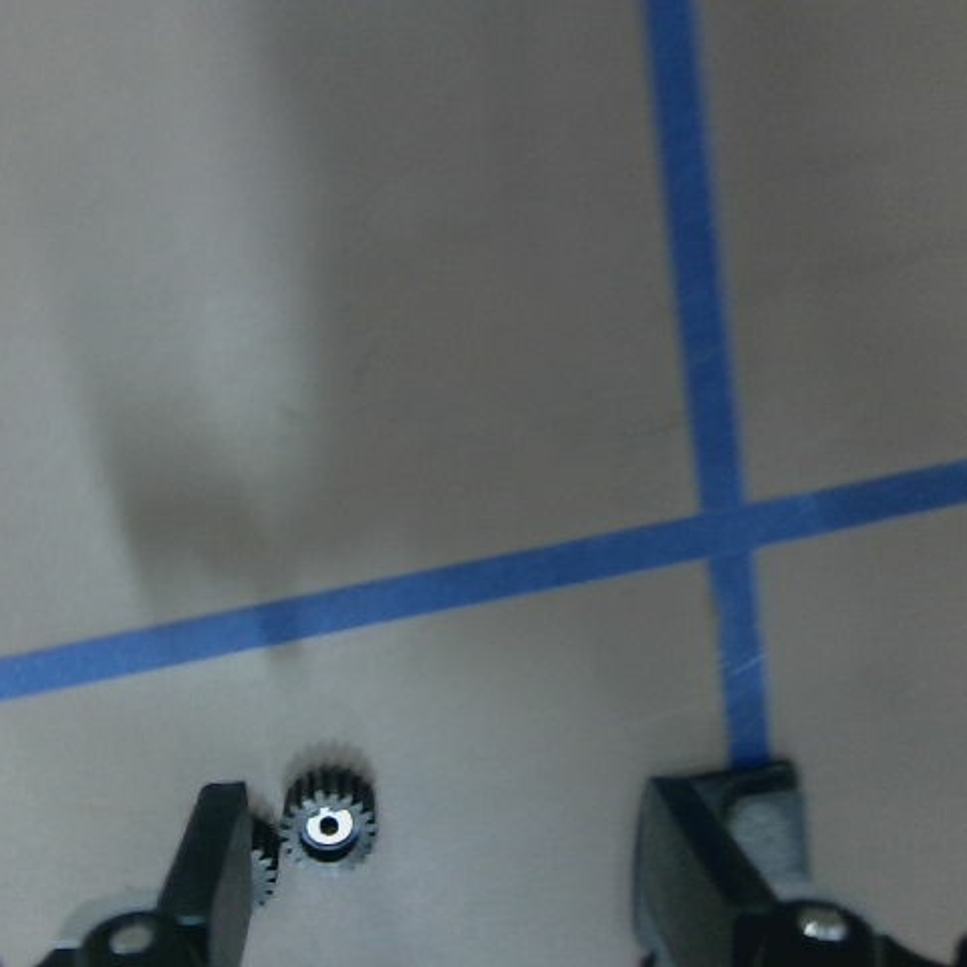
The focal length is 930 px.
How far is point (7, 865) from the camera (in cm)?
21.5
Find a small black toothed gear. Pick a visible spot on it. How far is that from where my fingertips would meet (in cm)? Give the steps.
Where the fingertips would meet: at (444, 822), depth ≈ 16.0 cm
Small black toothed gear: at (329, 814), depth ≈ 21.1 cm
Forward = object depth - fingertip depth = 21.1 - 16.0 = 5.1 cm
Right of the fingertips ≈ -2.2 cm
Down from the fingertips ≈ 1.7 cm
Total distance = √(forward² + right² + down²) = √(5.1² + (-2.2)² + 1.7²) = 5.8 cm
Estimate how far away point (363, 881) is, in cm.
22.0
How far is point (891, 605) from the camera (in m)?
0.209
